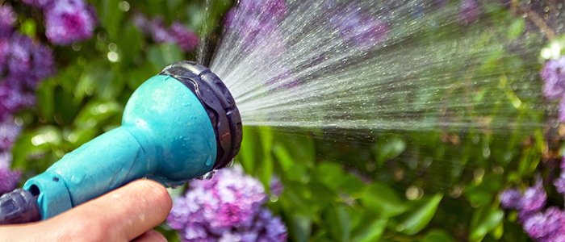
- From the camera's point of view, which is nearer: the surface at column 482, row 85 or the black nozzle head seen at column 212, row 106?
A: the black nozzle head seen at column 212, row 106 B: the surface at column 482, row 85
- A
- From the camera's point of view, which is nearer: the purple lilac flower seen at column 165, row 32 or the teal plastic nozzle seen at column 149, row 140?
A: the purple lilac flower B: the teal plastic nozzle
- B
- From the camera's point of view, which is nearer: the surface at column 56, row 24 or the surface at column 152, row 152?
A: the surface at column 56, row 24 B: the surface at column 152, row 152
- B
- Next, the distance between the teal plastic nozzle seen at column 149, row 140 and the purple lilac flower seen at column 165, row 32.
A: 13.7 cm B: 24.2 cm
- B
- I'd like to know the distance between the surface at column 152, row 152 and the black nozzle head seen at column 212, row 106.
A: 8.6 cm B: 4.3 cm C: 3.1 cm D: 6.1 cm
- B
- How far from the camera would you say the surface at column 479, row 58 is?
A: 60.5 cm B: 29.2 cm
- A
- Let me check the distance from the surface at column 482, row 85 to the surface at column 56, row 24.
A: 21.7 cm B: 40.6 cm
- B
